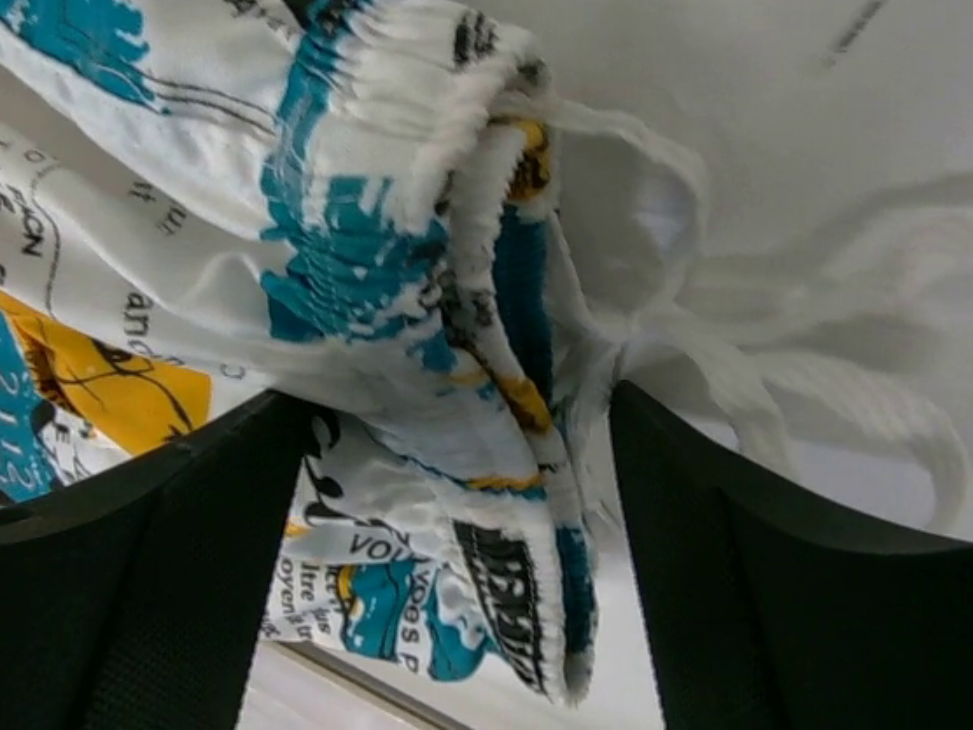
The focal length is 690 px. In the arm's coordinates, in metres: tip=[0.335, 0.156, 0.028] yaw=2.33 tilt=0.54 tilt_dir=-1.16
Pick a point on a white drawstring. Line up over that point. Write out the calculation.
White drawstring: pixel (821, 363)
Spot straight below the gripper: (457, 393)
Error right in the picture: about 0.065 m
Error up in the picture: about 0.025 m
Picture right, in the arm's axes = (cos(yaw), sin(yaw)) = (cos(2.33), sin(2.33)) = (-0.688, 0.725)
Picture up, in the arm's axes = (-sin(yaw), cos(yaw)) = (-0.725, -0.688)
Move = error right * picture right + error up * picture up = 0.065 * (-0.688, 0.725) + 0.025 * (-0.725, -0.688) = (-0.063, 0.030) m
New position = tip + move = (0.335, 0.156) + (-0.063, 0.030) = (0.272, 0.186) m
Length of the move = sqrt((-0.063)^2 + 0.030^2) = 0.070 m
Lined up before the move (within 0.02 m)? 0.070 >= 0.02, so no
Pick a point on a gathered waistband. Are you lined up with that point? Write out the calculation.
Gathered waistband: pixel (469, 153)
Spot straight below the gripper: (457, 393)
Error right in the picture: about 0.016 m
Error up in the picture: about 0.069 m
Picture right, in the arm's axes = (cos(yaw), sin(yaw)) = (cos(2.33), sin(2.33)) = (-0.688, 0.725)
Picture up, in the arm's axes = (-sin(yaw), cos(yaw)) = (-0.725, -0.688)
Move = error right * picture right + error up * picture up = 0.016 * (-0.688, 0.725) + 0.069 * (-0.725, -0.688) = (-0.061, -0.036) m
New position = tip + move = (0.335, 0.156) + (-0.061, -0.036) = (0.274, 0.120) m
Length of the move = sqrt((-0.061)^2 + (-0.036)^2) = 0.071 m
Lined up (within 0.02 m)? 0.071 >= 0.02, so no
